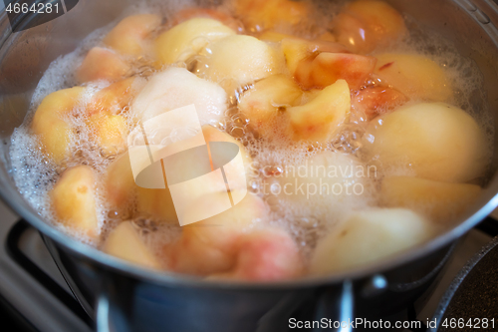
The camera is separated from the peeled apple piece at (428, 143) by 314 millimeters.
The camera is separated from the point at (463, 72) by 368 millimeters.
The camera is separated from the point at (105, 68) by 374 millimeters.
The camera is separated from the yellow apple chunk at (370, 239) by 271 millimeters.
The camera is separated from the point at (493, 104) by 346 millimeters.
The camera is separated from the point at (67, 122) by 338 millimeters.
